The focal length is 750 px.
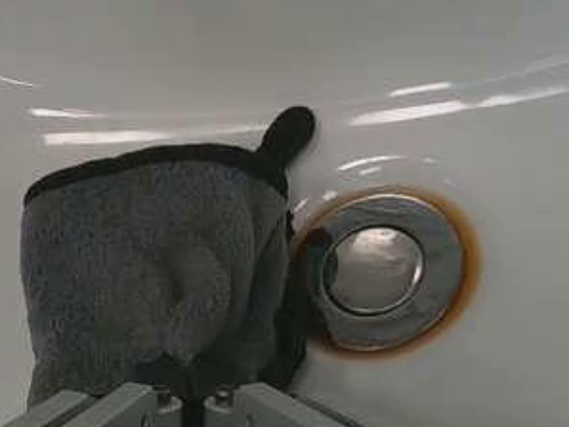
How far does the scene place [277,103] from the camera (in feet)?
0.940

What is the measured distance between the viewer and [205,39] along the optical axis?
0.278 meters

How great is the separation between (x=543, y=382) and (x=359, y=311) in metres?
0.059

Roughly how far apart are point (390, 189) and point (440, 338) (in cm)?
5.6

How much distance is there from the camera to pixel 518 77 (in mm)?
258

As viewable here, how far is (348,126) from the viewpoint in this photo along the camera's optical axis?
28.3cm

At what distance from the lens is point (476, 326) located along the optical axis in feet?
0.777

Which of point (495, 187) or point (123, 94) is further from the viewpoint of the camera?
point (123, 94)

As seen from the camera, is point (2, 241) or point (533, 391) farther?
point (2, 241)

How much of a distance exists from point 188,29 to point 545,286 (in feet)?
0.489

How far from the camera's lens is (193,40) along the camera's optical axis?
0.915 feet

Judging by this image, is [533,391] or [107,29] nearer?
[533,391]

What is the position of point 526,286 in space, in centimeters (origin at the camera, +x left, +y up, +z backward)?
(-7.0, -2.2, -23.6)

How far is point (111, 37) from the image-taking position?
0.287 meters

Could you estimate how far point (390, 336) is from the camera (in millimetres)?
246

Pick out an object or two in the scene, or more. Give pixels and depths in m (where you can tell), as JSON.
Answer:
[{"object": "chrome drain", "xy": [382, 269], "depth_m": 0.259}, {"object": "dark grey towel", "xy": [151, 273]}]

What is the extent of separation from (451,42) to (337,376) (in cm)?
11.6

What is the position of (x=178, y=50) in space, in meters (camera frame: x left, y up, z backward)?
(0.041, 0.063, -0.283)
